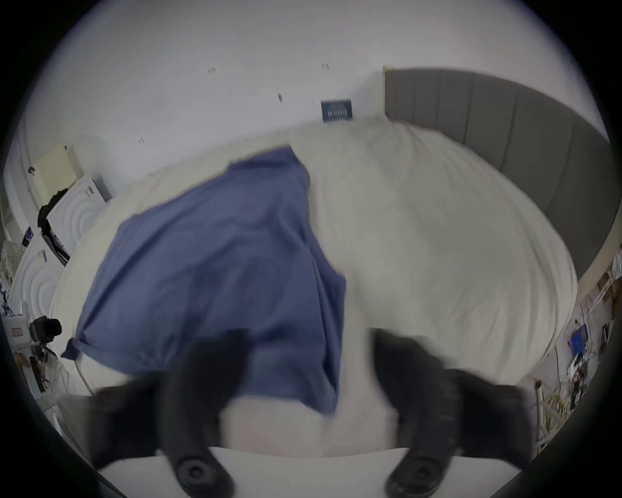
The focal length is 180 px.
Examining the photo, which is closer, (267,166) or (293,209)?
(293,209)

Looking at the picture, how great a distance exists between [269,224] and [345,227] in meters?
0.12

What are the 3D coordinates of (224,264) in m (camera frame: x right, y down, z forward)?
(-0.130, 0.022, 0.258)

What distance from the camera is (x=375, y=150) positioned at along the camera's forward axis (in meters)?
0.42

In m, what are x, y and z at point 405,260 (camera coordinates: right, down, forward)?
(0.119, 0.014, 0.215)

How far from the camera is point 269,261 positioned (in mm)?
248

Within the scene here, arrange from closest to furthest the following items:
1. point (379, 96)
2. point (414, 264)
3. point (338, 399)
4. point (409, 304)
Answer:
point (338, 399) → point (409, 304) → point (414, 264) → point (379, 96)

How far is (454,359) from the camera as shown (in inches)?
5.03

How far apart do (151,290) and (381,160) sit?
53.7 centimetres

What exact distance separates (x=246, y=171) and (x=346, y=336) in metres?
0.40

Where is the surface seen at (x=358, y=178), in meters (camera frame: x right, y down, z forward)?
(0.093, -0.141, 0.341)

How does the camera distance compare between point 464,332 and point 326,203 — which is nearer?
point 464,332

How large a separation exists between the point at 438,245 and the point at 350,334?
0.17 metres

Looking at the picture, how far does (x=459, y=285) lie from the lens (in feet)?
0.58

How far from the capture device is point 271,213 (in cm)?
29.6

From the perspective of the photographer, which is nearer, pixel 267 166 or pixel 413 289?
pixel 413 289

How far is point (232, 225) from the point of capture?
0.962 feet

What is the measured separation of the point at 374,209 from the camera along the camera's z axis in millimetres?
280

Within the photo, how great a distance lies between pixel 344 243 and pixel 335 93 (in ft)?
3.38

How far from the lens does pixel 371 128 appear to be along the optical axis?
0.59 meters

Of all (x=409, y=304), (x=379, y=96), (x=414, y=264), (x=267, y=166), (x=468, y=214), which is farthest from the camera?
(x=379, y=96)

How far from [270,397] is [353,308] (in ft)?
0.42

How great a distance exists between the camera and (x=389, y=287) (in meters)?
0.20
